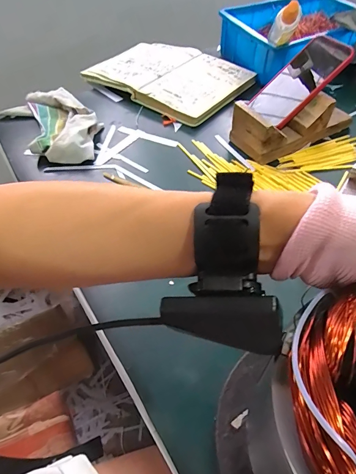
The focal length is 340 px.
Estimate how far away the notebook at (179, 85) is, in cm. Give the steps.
Endpoints: (81, 71), (256, 76)
Real size ≈ 35.0 cm
Size in pixels = √((256 − 81)² + (76 − 71)²) = 175 px
Depth = focal length × real size ÷ size in pixels = 340 × 35.0 ÷ 175 = 68.0 cm
